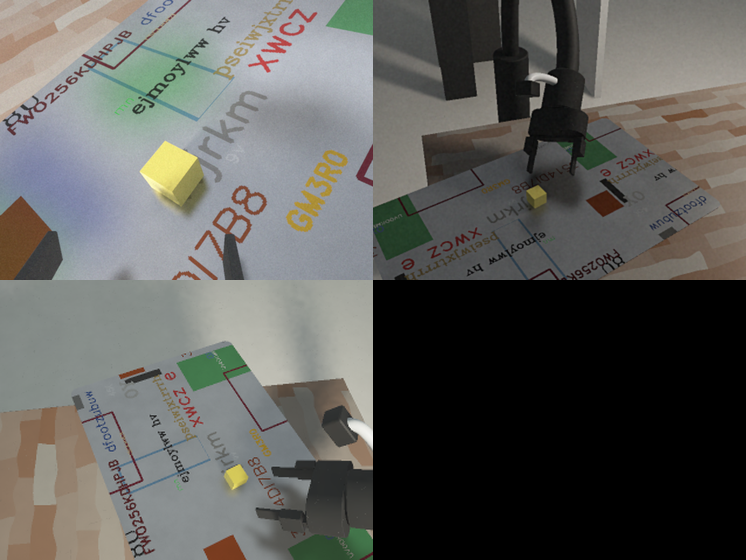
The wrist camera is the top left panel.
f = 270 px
What's the camera's distance to the block seen at (x=173, y=172), in cm? Round it. Leave out the unit.
15

What's the camera's distance to point (x=336, y=225), in cm? Round it. Leave out the unit.
13

What's the camera's distance to point (x=194, y=238), in cm? Round it. Leave out the unit.
15

What's the camera's distance to point (x=123, y=13), in cm? Round it. Leave out the unit.
31

What's the camera's distance to point (x=64, y=184), in cm? Round it. Leave out the unit.
19

What's the camera's distance to point (x=170, y=201), in cm? Round it. Leave out the unit.
16

